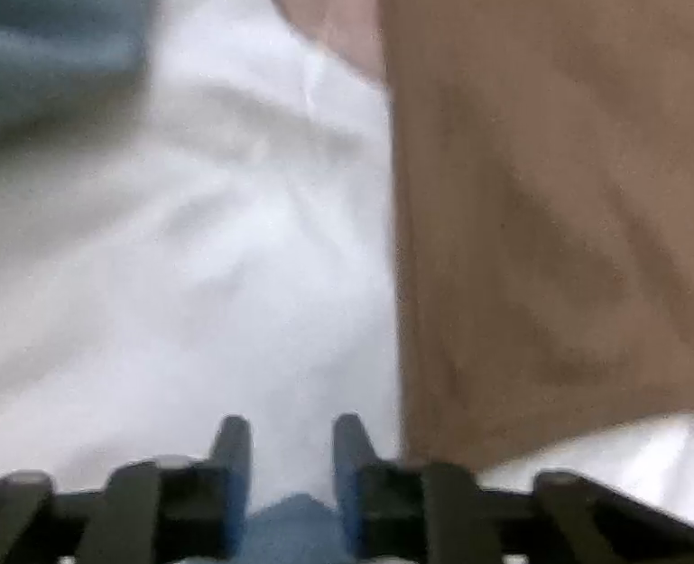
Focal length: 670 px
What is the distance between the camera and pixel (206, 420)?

The camera is separated from pixel (206, 420) by 9.1 inches.

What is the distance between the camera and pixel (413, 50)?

The camera is separated from pixel (413, 50) by 8.3 inches.

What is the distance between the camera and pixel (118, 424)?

The camera is separated from pixel (118, 424) by 8.8 inches.

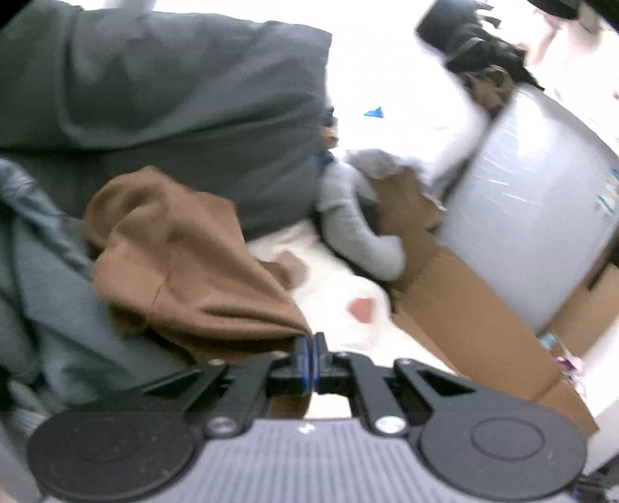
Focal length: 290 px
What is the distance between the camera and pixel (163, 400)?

The camera is separated from pixel (163, 400) by 2.5 inches.

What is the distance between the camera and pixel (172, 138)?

The camera is separated from pixel (172, 138) by 12.3 inches.

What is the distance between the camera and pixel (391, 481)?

The camera is separated from pixel (391, 481) by 1.5 inches.

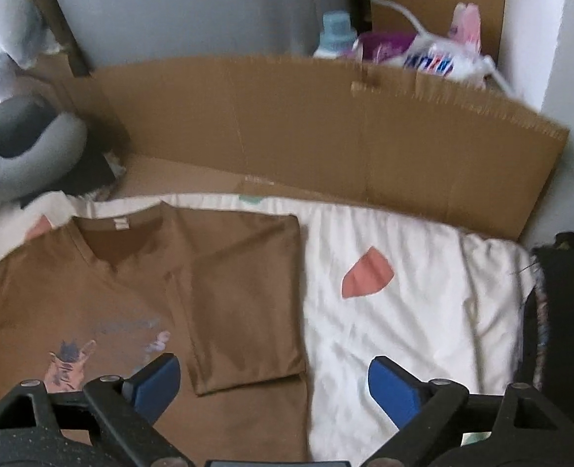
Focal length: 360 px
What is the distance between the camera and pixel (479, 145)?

The camera is separated from pixel (479, 145) by 13.6 inches.

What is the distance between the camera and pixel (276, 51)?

The camera is separated from pixel (276, 51) by 19.0 inches.

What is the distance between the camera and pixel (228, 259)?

The camera is separated from pixel (228, 259) by 19.1 inches.

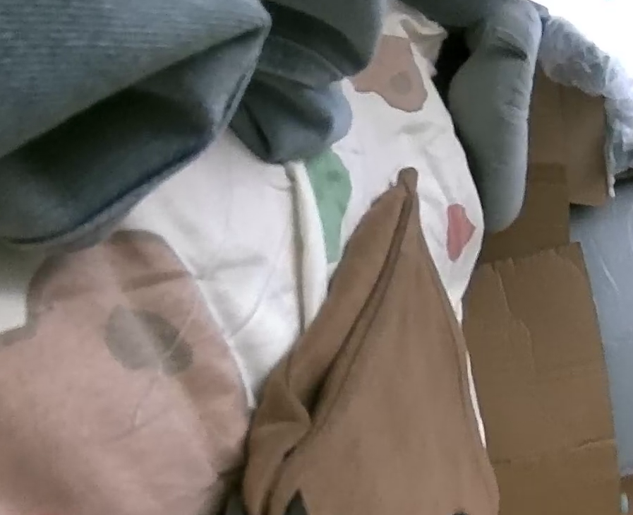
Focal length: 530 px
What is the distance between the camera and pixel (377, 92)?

The camera is separated from pixel (377, 92) by 16.4 inches.

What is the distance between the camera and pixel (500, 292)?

The camera is separated from pixel (500, 292) by 28.1 inches.

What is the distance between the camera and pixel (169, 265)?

The camera is separated from pixel (169, 265) by 5.5 inches.

